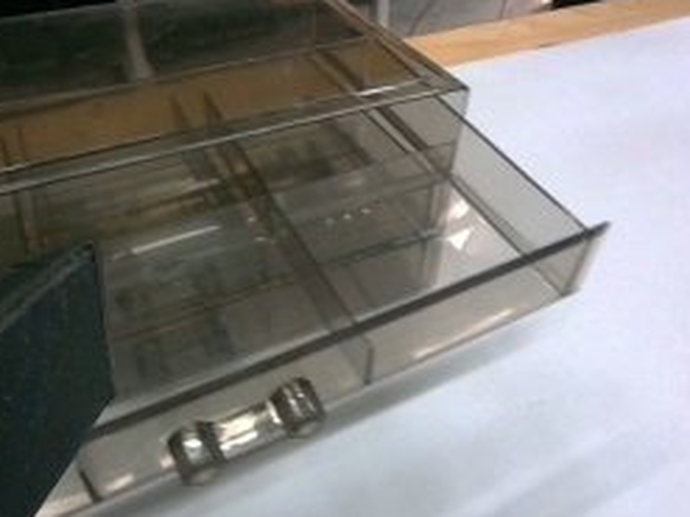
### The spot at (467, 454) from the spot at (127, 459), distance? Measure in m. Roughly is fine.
I get 0.13 m.

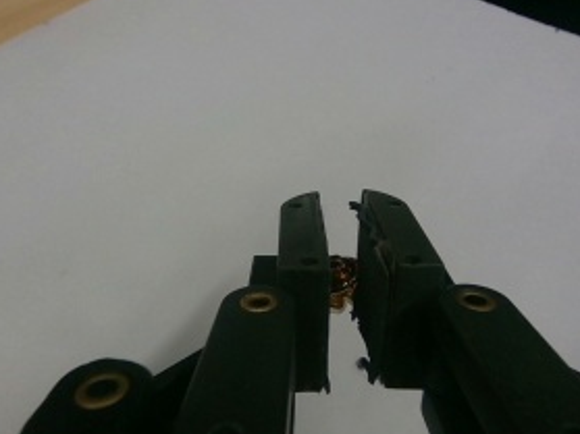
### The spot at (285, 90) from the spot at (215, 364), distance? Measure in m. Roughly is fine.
I get 0.20 m.

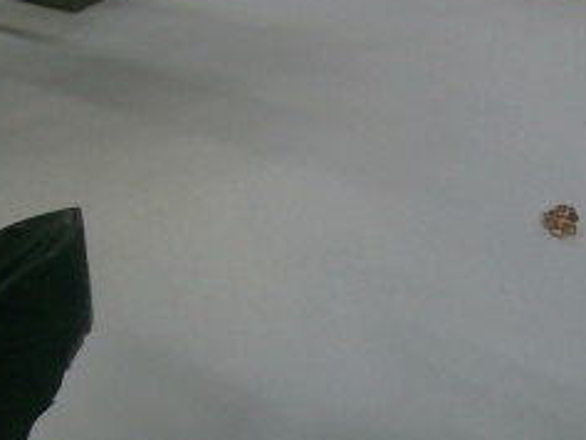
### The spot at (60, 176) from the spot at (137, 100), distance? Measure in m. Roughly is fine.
I get 0.07 m.

